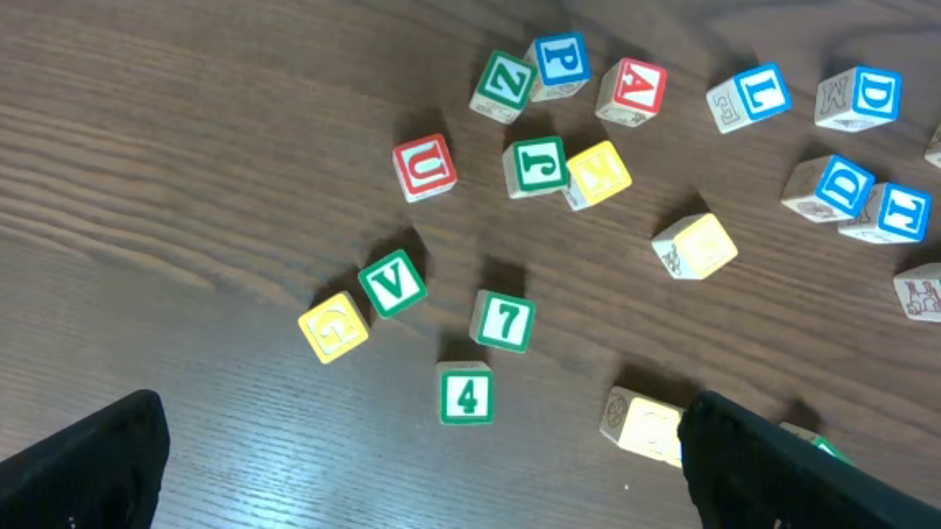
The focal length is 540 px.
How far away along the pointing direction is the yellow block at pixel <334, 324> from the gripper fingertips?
It's 17.6 centimeters.
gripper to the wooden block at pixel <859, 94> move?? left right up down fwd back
27.2 centimeters to the right, 0.6 centimeters up and 26.1 centimeters forward in the hand's frame.
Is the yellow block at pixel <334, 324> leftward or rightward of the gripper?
Should be left.
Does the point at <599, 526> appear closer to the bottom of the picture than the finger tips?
Yes.
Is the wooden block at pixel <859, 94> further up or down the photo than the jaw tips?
In the photo, the wooden block at pixel <859, 94> appears further up.
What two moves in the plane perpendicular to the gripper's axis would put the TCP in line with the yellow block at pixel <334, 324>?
To center the yellow block at pixel <334, 324> on the tool axis, the gripper moves 4.7 centimeters to the left and 10.5 centimeters down.
